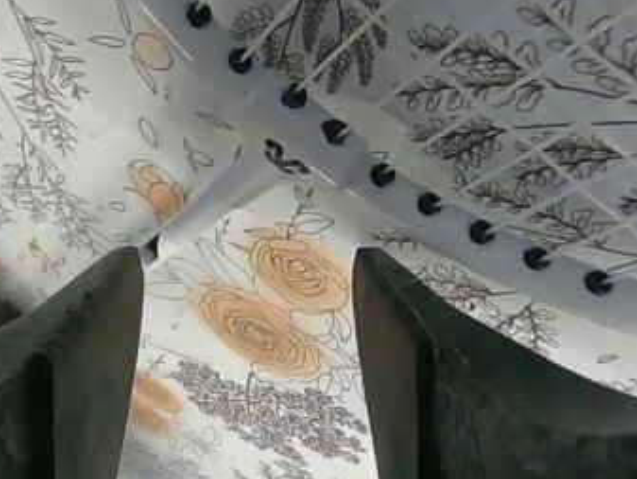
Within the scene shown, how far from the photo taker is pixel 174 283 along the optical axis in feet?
0.702

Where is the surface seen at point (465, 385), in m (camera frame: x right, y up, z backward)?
(0.016, -0.016, -0.083)

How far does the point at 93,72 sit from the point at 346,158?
0.061m

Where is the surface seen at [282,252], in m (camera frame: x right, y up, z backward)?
(-0.009, -0.003, -0.175)

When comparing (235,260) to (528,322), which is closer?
(528,322)

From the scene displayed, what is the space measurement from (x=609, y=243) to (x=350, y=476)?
16.3 centimetres

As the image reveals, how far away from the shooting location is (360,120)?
13.0 centimetres

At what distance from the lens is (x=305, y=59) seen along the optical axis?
0.125 metres

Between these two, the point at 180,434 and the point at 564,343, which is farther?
the point at 180,434

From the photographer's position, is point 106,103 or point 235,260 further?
point 235,260

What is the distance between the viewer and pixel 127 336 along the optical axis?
13.7cm

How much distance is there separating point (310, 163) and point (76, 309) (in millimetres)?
52

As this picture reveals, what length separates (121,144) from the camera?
0.171 m

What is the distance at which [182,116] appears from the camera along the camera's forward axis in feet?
0.500

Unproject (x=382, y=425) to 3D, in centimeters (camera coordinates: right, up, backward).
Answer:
(1.0, -3.1, -12.7)

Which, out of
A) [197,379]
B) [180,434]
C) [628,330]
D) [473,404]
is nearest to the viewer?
[473,404]

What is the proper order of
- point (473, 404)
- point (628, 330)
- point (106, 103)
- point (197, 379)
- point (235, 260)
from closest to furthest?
point (473, 404)
point (628, 330)
point (106, 103)
point (235, 260)
point (197, 379)

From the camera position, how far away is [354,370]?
20.3 centimetres

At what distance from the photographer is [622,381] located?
0.153 meters

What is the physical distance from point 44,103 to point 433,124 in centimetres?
10.0

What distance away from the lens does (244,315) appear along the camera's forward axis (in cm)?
20.8

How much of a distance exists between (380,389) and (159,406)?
0.663 ft

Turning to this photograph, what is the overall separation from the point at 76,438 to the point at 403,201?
72 mm
